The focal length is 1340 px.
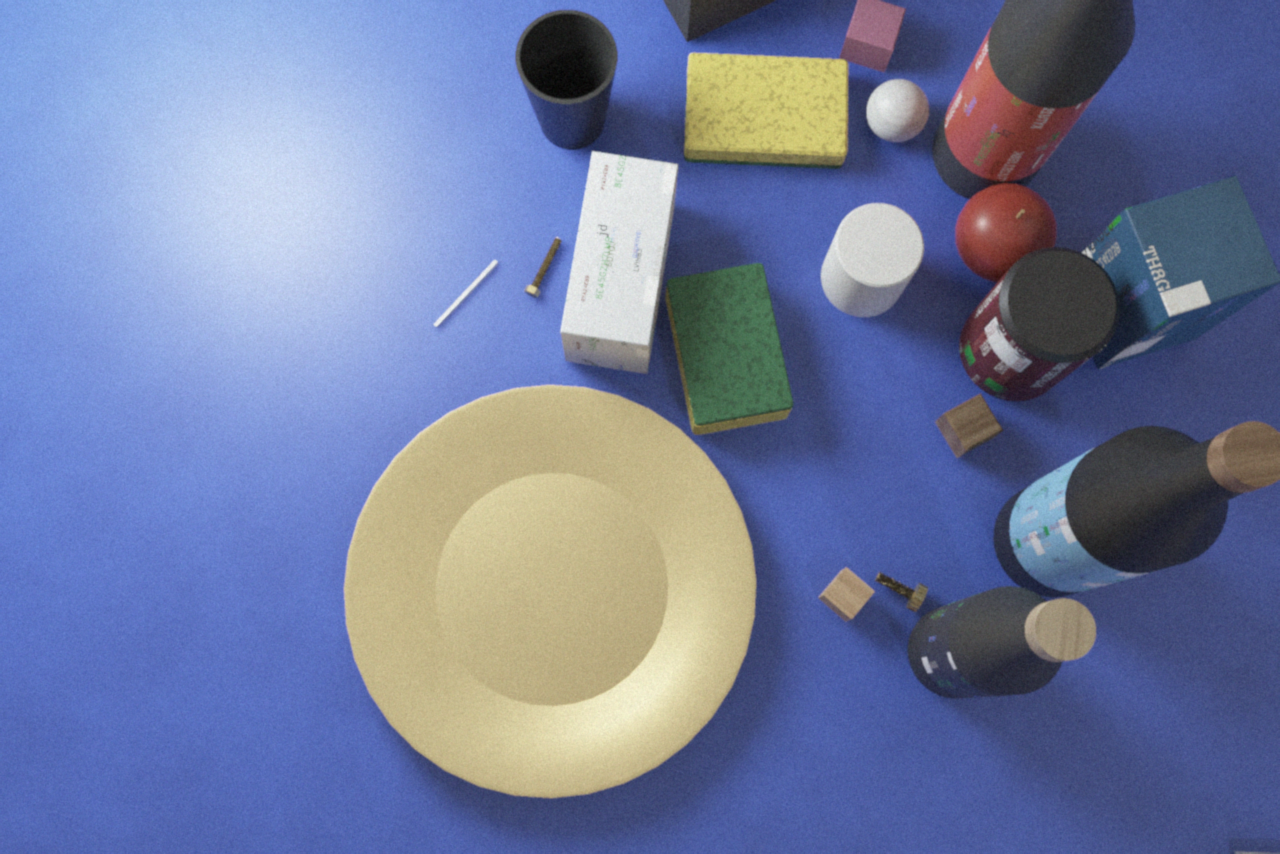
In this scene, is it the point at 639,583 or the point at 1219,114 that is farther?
the point at 1219,114

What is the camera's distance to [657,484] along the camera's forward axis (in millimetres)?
893

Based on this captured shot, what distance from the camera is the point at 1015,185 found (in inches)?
35.37

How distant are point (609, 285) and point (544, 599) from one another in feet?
0.687

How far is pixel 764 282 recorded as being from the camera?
0.897m

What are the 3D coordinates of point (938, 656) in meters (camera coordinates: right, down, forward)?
(0.177, 0.136, 0.797)

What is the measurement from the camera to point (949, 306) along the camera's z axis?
932 mm

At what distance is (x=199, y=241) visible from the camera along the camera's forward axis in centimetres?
93.7

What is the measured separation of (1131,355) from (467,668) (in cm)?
49.0

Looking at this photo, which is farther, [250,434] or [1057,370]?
[250,434]

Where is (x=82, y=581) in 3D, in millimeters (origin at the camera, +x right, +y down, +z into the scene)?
(-367, 102, 886)

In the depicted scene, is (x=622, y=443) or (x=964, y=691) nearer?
(x=964, y=691)

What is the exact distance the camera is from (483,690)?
86.9 cm

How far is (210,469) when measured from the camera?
2.962 ft

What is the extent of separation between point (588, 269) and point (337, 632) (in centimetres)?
28.8

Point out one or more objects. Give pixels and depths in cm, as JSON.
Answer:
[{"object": "bottle", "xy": [998, 643], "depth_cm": 71.2}, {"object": "sponge", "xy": [766, 111], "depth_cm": 93.4}]

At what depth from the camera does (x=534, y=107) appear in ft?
2.946

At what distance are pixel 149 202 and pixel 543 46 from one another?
299mm
